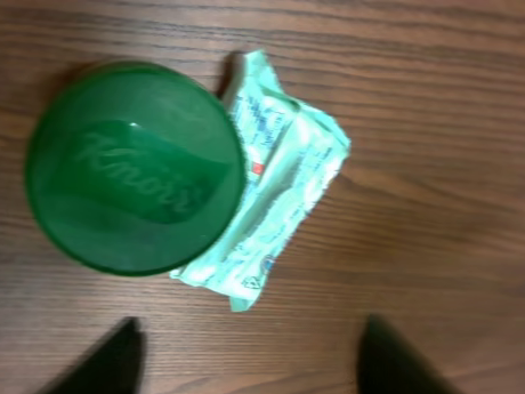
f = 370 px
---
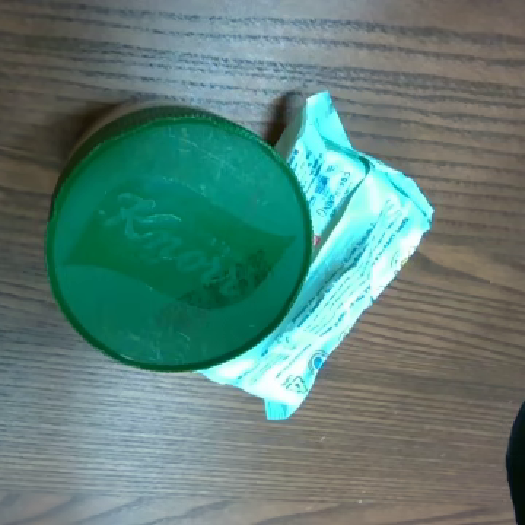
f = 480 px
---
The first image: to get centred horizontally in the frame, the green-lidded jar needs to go right.
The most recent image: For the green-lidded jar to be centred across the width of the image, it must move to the right.
